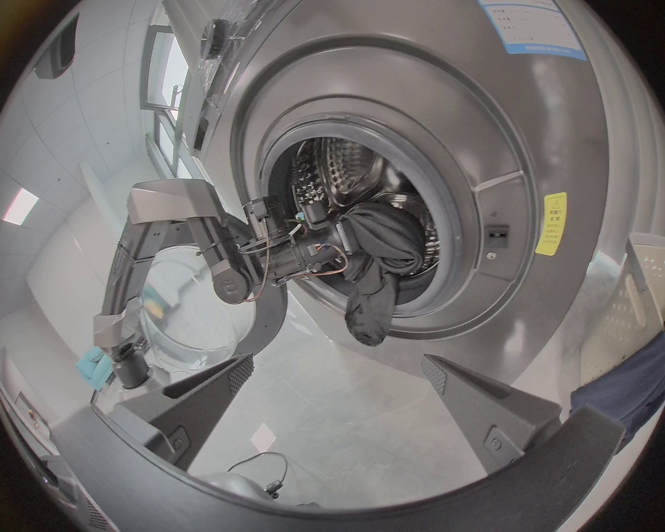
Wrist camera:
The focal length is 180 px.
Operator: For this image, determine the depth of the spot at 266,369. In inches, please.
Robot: About 28 in
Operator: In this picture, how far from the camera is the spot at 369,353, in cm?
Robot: About 52 cm
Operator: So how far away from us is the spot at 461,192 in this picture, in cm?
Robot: About 12 cm
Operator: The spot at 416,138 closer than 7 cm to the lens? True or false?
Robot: False
